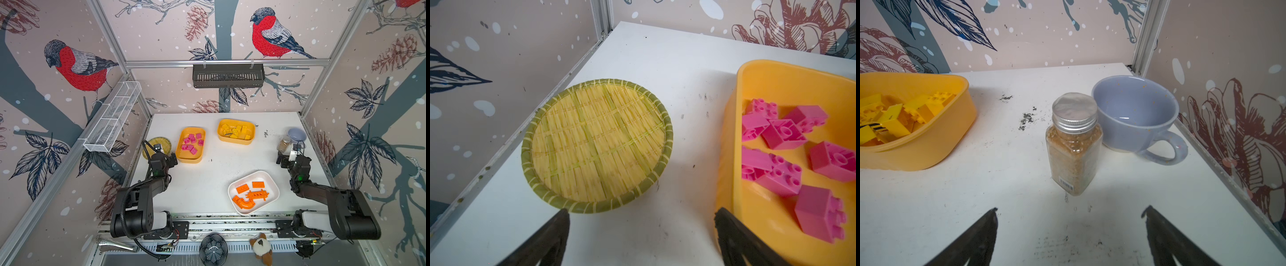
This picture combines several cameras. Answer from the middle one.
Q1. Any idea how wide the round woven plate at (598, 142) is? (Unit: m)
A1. Just about 0.172 metres.

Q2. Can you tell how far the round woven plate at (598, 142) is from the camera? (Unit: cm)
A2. The depth is 19.2 centimetres.

